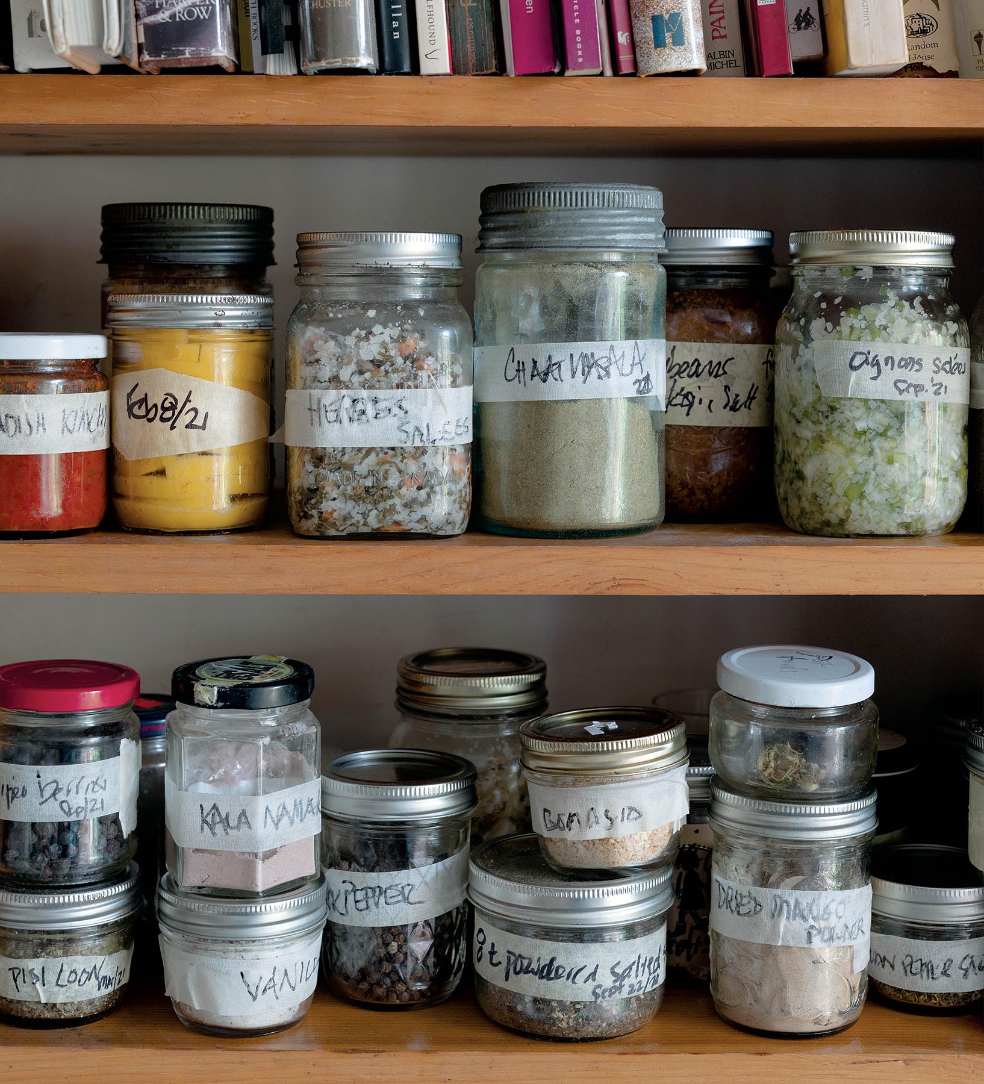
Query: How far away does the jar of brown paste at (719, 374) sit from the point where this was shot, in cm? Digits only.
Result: 81.5
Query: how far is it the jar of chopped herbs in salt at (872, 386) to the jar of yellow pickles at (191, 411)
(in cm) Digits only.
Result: 29.6
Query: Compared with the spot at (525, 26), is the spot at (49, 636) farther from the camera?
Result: yes
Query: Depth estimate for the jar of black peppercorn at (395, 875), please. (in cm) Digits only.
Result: 79.1
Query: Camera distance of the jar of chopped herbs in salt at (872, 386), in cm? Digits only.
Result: 76.0
